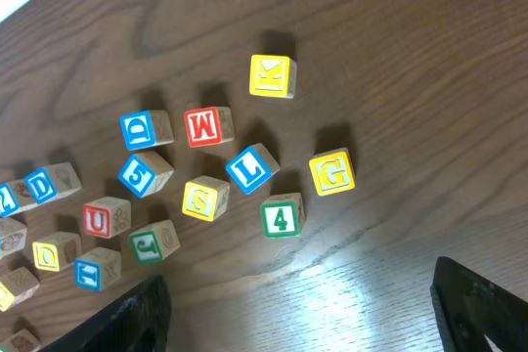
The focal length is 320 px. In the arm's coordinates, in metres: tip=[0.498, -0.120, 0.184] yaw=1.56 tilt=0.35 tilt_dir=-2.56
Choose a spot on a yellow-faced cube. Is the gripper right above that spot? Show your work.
Yellow-faced cube: pixel (330, 164)
Where the gripper would land: (333, 191)
Offset right in the picture ≈ -0.003 m
Offset up in the picture ≈ 0.021 m
Picture right, in the arm's axes = (cos(yaw), sin(yaw)) = (cos(1.56), sin(1.56)) = (0.011, 1.000)
Picture up, in the arm's axes = (-sin(yaw), cos(yaw)) = (-1.000, 0.011)
Move = offset right × picture right + offset up × picture up = -0.003 × (0.011, 1.000) + 0.021 × (-1.000, 0.011) = (-0.021, -0.003) m
Goal = tip + move = (0.498, -0.120) + (-0.021, -0.003) = (0.477, -0.123) m
Length of the move = √((-0.021)² + (-0.003)²) = 0.021 m
Lined up (within 0.02 m)? 0.021 ≥ 0.02, so no
